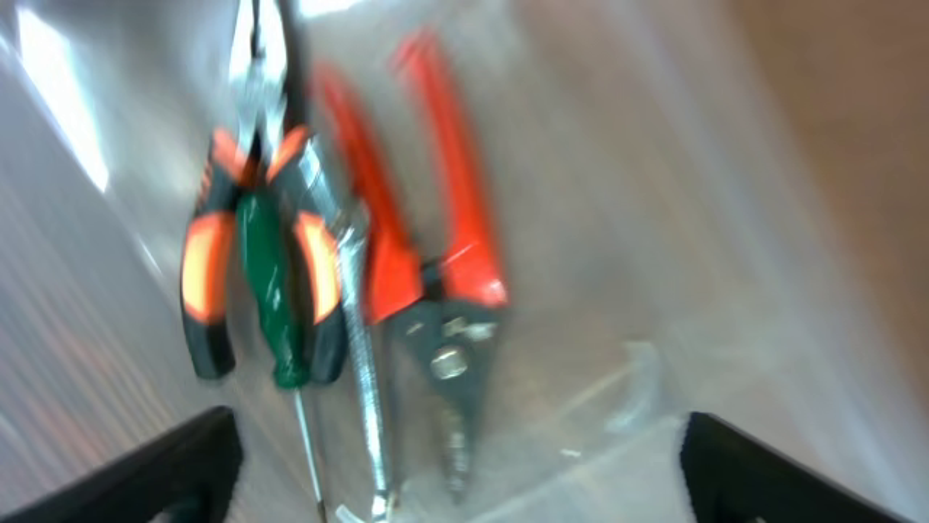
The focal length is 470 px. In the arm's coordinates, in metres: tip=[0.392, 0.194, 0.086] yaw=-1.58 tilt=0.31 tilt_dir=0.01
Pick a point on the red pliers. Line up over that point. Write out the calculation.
Red pliers: at (437, 299)
Going straight down, the gripper lands at: (462, 328)
Gap right in the image ≈ -0.009 m
Gap up in the image ≈ 0.011 m
Image right, in the arm's axes = (cos(yaw), sin(yaw)) = (cos(-1.58), sin(-1.58)) = (-0.009, -1.000)
Image up, in the arm's axes = (-sin(yaw), cos(yaw)) = (1.000, -0.009)
Move = gap right * image right + gap up * image up = -0.009 * (-0.009, -1.000) + 0.011 * (1.000, -0.009) = (0.011, 0.009) m
Goal = tip + move = (0.392, 0.194) + (0.011, 0.009) = (0.403, 0.203) m
Length of the move = sqrt(0.011^2 + 0.009^2) = 0.014 m
Lined up before moving (within 0.02 m)? 0.014 < 0.02, so yes
